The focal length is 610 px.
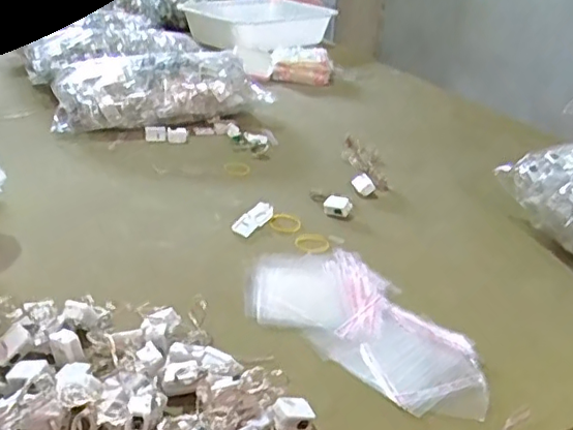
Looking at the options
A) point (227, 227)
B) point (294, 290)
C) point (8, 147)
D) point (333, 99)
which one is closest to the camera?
point (294, 290)

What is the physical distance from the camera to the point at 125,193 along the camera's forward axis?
2.252ft

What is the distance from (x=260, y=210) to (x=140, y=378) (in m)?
0.279

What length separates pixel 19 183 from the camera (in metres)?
0.713

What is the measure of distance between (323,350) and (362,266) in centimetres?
13.1

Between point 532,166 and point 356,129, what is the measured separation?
1.137ft

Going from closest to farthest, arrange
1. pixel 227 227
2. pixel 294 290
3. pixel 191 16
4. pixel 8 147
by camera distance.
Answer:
pixel 294 290 < pixel 227 227 < pixel 8 147 < pixel 191 16

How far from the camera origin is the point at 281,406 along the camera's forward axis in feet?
1.294

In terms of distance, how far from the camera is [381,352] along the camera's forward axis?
0.474 m

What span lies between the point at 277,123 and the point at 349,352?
0.514 meters

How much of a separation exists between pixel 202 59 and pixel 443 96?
18.17 inches

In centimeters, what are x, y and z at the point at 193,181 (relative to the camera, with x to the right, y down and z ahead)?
(-11.3, -4.1, 73.9)

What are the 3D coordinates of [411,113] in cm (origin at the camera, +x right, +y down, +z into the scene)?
(21.0, -17.2, 102.7)

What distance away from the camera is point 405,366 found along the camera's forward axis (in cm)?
45.8

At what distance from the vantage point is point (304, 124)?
0.932 meters

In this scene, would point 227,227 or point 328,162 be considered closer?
point 227,227

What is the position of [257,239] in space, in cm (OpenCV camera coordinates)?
(-3.0, 2.5, 61.9)

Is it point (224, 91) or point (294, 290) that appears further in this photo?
point (224, 91)

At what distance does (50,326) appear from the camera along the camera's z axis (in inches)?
17.79

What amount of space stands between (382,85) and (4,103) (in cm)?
65.9

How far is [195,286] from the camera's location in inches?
20.69

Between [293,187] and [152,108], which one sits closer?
[293,187]

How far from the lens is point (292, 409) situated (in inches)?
15.57
